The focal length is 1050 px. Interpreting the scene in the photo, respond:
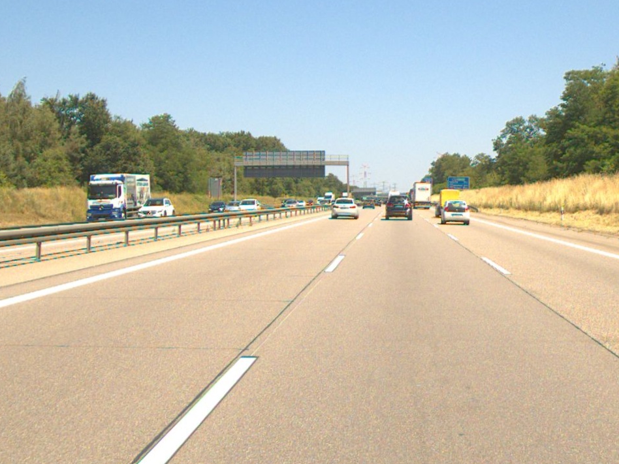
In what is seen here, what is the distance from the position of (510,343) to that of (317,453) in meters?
5.25

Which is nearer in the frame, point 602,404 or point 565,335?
point 602,404

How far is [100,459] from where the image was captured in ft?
20.6

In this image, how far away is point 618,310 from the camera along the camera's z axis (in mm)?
14324

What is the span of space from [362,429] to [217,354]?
3574mm

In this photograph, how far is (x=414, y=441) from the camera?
6.61 meters

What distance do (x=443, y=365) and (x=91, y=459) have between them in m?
4.12

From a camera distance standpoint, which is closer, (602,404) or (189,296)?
(602,404)

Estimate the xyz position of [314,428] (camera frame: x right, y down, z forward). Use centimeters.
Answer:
(4, 126, 721)

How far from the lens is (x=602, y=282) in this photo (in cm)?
1919

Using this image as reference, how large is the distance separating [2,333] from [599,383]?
6.61 meters

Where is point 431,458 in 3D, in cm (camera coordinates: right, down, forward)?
(72, 128, 627)

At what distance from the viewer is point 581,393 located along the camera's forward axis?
27.1 ft

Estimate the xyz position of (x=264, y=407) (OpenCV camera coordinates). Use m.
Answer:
(-0.32, 1.23, 7.89)

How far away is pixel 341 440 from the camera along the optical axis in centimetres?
681

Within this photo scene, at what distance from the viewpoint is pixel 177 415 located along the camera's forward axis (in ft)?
24.5

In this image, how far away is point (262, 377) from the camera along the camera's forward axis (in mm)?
9058

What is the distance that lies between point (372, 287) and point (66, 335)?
740 cm

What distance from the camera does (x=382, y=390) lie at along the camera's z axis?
8461 millimetres

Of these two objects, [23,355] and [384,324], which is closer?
[23,355]

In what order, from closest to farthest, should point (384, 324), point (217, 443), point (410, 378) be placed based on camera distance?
point (217, 443), point (410, 378), point (384, 324)

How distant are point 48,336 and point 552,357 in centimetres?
535

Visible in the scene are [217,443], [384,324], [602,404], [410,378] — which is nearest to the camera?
[217,443]
